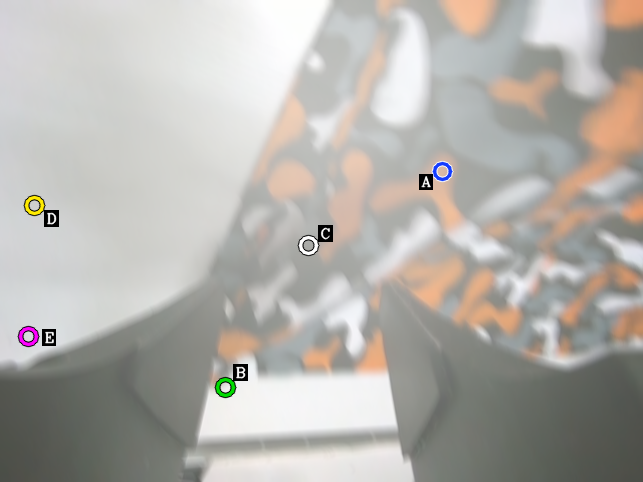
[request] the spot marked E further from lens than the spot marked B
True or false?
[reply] false
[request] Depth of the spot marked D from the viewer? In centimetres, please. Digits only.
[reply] 18.5
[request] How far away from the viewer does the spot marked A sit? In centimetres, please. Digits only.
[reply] 23.1
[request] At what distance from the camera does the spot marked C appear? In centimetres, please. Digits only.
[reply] 24.1
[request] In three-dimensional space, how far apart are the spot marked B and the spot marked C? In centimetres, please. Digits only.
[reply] 15.7
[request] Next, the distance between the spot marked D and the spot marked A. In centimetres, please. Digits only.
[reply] 21.4
